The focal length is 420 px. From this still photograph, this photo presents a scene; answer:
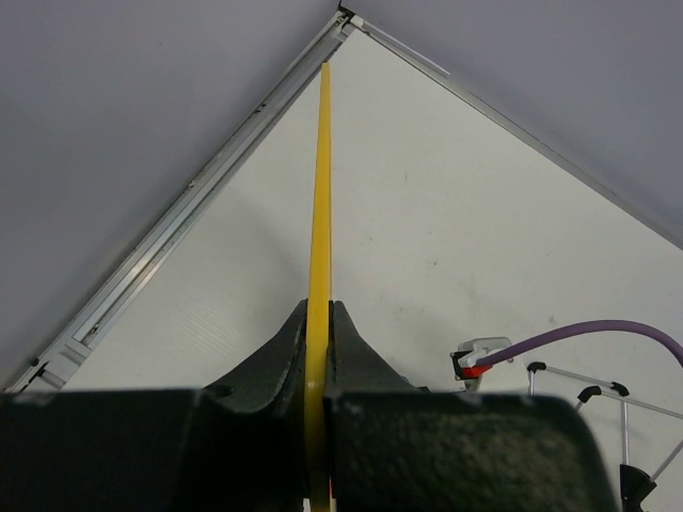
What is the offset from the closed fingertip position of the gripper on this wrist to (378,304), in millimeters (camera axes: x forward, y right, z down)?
(387, 55, 39)

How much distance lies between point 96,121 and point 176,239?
205 millimetres

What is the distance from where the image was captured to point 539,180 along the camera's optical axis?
0.675 meters

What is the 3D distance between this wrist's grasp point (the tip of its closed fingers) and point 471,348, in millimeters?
238

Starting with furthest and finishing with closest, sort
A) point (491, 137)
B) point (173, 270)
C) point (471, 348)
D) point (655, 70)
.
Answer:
point (491, 137) → point (655, 70) → point (173, 270) → point (471, 348)

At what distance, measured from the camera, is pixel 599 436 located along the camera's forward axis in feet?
1.827

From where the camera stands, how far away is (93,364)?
0.432 meters

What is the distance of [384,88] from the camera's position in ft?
2.142

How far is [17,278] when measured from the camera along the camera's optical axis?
1.138ft

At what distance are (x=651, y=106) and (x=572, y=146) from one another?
0.421 feet

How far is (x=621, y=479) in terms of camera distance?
543mm

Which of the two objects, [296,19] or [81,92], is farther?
[296,19]

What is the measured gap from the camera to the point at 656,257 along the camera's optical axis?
687 mm

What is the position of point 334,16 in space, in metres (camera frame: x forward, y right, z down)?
(0.697, -0.008, -0.409)

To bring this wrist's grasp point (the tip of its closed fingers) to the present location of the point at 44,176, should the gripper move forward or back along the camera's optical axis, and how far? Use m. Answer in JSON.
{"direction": "forward", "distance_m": 0.155}

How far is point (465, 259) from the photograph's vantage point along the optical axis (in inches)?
23.28

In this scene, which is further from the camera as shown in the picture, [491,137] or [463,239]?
[491,137]

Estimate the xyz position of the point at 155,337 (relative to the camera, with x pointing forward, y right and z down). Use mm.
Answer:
(456, -201, 84)

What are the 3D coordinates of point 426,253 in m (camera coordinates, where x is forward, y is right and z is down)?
(0.578, 0.120, -0.010)

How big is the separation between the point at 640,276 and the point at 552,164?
22.8 centimetres

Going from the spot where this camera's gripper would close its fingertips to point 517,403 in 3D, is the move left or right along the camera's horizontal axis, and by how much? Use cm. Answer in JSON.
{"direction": "right", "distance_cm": 1.9}

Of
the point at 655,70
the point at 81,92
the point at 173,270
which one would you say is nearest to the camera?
the point at 81,92

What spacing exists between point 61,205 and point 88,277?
143mm

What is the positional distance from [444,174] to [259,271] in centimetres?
31.5

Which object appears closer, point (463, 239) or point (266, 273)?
point (266, 273)

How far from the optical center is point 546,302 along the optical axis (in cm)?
60.4

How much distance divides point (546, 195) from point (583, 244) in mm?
95
